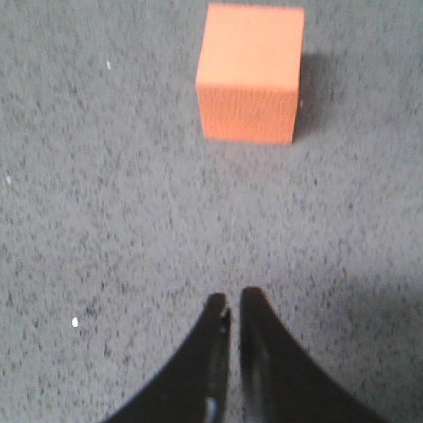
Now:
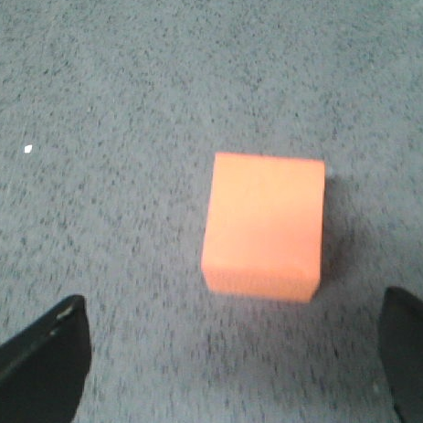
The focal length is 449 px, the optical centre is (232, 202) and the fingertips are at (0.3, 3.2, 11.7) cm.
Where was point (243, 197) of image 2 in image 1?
[232, 34]
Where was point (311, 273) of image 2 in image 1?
[291, 86]
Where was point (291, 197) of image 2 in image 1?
[274, 33]
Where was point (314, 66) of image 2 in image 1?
out of view
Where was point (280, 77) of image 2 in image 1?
out of view
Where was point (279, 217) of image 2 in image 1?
[263, 47]
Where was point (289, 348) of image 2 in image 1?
[273, 179]
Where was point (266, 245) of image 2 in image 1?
[252, 66]
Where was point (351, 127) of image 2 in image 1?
[332, 14]
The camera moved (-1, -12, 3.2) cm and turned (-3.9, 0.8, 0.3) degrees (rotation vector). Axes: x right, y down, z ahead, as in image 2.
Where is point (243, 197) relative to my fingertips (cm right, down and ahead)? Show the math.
Match in image 1: (232, 34)
Lens distortion: small
With the camera's turn undone = (232, 34) rotated by (3.9, -0.8, -0.3) degrees = (225, -2)
Shift in y = -2 − 197 = -199 px
Pixels from centre = -2 − 202 = -204 px
Depth = (focal length × move down − pixels from centre × move ahead) / shift = (449 × (-12) − (-204) × 3.2) / (-199) = (-5388 − (-652.8)) / (-199) = -4735.2 / (-199) = 23.8 cm
Right of the camera = (x − centre x) × depth / focal length = (243 − 232) × 23.8 / 449 = 0.6 cm
Down from the camera = (y − centre y) × depth / focal length = (197 − 202) × 23.8 / 449 = -0.3 cm
Offset = (right, down, depth) − fingertips = (0.6, -0.3, 23.8) − (0.3, 3.2, 11.7) = (0.3, -3.5, 12.1) cm
If I closed now, would that point be between the fingertips? no
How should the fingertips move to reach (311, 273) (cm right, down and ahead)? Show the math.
Match in image 1: (291, 86)
Lens distortion: small
With the camera's turn undone = (291, 86) rotated by (3.9, -0.8, -0.3) degrees = (285, 53)
Shift in y = 53 − 273 = -220 px
Pixels from centre = 53 − 202 = -149 px
Depth = (focal length × move down − pixels from centre × move ahead) / shift = (449 × (-12) − (-149) × 3.2) / (-220) = (-5388 − (-476.8)) / (-220) = -4911.2 / (-220) = 22.3 cm
Right of the camera = (x − centre x) × depth / focal length = (311 − 232) × 22.3 / 449 = 3.9 cm
Down from the camera = (y − centre y) × depth / focal length = (273 − 202) × 22.3 / 449 = 3.5 cm
Offset = (right, down, depth) − fingertips = (3.9, 3.5, 22.3) − (0.3, 3.2, 11.7) = (3.6, 0.3, 10.6) cm
If I closed now, would that point be between the fingertips? no
